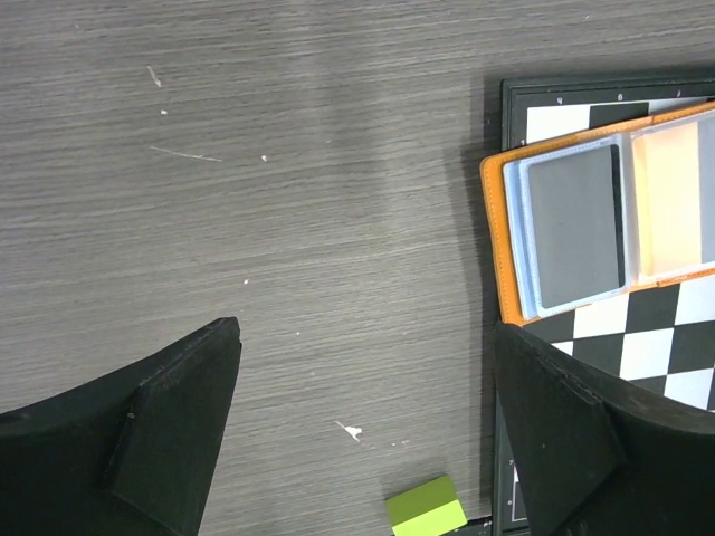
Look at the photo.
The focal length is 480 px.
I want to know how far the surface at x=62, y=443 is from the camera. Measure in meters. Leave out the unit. 0.065
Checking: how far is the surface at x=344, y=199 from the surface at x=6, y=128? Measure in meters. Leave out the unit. 0.178
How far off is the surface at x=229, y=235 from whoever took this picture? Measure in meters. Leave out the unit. 0.279
